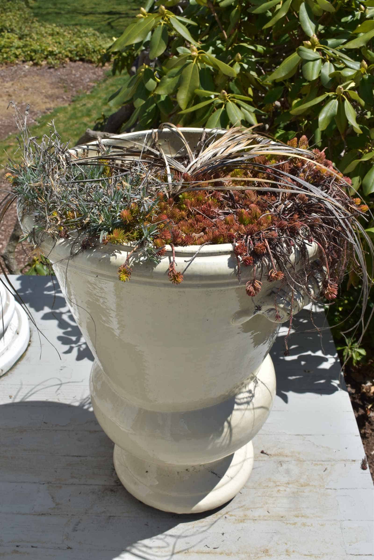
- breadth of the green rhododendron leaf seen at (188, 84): 0.1 feet.
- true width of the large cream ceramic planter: 1.2 feet.
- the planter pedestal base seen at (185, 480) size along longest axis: 0.8 feet.
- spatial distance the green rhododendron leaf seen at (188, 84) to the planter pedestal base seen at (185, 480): 2.5 feet.
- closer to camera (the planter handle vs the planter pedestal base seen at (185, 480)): The planter handle.
